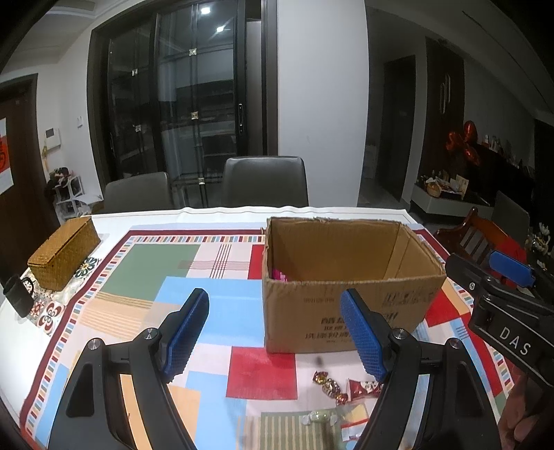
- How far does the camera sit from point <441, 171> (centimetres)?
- Approximately 191.0 centimetres.
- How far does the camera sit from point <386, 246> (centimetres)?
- Approximately 33.5 centimetres.
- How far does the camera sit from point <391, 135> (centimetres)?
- Approximately 259.5 centimetres.
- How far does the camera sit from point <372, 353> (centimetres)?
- Approximately 7.1 centimetres.
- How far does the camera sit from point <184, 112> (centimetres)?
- Approximately 122.1 centimetres.
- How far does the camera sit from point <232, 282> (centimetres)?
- Approximately 40.6 centimetres.
